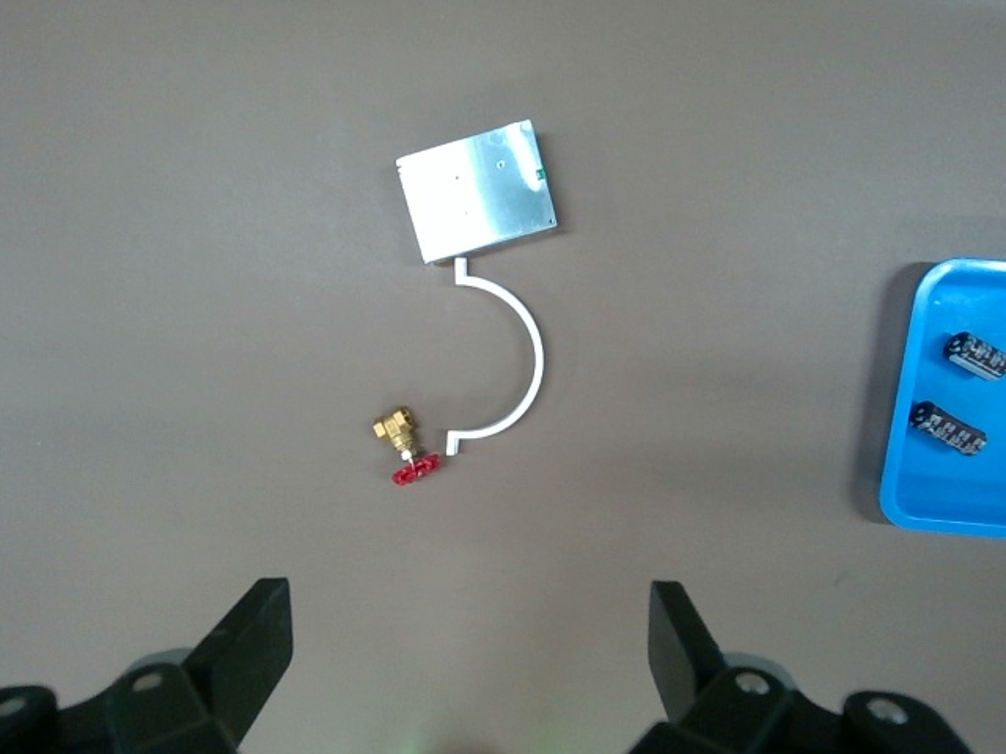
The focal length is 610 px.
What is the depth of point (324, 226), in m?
0.615
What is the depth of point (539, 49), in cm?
57.6
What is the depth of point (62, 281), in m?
0.640
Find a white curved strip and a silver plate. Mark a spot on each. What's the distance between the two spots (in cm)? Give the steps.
White curved strip: at (462, 278), depth: about 59.7 cm
Silver plate: at (477, 189), depth: about 56.4 cm
Offset in the image plane: about 7.9 cm
Depth offset = 59.7 - 56.4 = 3.3 cm
Distance = sqrt(offset in the image plane^2 + depth offset^2) = sqrt(7.9^2 + 3.3^2) = 8.6 cm
